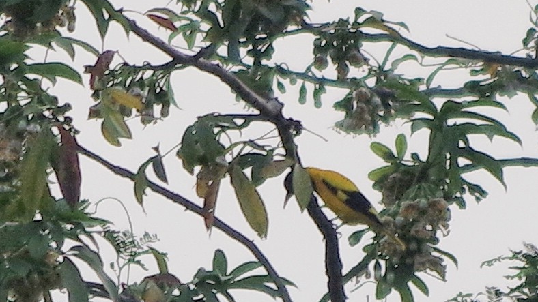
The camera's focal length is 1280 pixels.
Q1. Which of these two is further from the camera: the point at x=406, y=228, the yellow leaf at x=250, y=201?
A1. It's the point at x=406, y=228.

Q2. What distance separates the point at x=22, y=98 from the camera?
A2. About 2.37 m from the camera.

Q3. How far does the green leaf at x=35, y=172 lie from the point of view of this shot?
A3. About 2.15 m.

